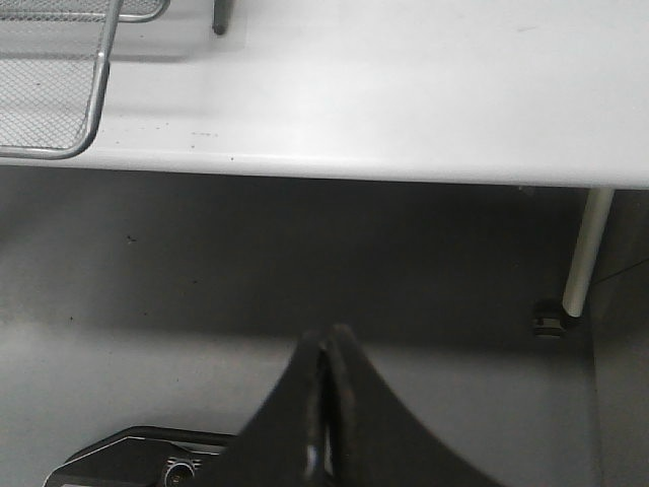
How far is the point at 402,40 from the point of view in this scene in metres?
0.39

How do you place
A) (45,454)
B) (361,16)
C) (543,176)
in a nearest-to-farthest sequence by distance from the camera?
1. (543,176)
2. (361,16)
3. (45,454)

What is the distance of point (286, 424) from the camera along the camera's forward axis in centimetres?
7.5

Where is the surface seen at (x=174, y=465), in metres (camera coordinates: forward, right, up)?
(0.816, -0.250, -0.378)

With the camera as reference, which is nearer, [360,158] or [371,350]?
[360,158]

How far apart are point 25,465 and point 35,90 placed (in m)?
0.89

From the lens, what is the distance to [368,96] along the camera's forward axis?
0.38 metres

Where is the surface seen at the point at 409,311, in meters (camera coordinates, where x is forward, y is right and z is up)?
(1.040, 0.169, -0.166)

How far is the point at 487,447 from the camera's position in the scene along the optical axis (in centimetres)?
94.9

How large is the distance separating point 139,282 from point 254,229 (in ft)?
0.90

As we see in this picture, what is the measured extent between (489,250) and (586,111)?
738 millimetres

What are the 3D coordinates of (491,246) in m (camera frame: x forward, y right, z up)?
(1.073, 0.351, -0.028)

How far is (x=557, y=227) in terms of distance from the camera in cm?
107.7

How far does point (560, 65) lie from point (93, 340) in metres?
1.02

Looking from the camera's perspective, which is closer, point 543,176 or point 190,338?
point 543,176

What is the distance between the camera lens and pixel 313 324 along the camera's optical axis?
41.14 inches

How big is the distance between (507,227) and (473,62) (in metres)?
0.77

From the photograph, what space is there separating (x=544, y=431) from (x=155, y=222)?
91.5cm

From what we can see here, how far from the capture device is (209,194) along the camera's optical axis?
1.15 metres

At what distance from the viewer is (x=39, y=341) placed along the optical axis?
1.06 meters

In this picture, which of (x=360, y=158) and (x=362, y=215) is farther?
(x=362, y=215)

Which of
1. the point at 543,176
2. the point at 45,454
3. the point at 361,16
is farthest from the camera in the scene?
the point at 45,454

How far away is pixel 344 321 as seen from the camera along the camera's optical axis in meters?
1.04
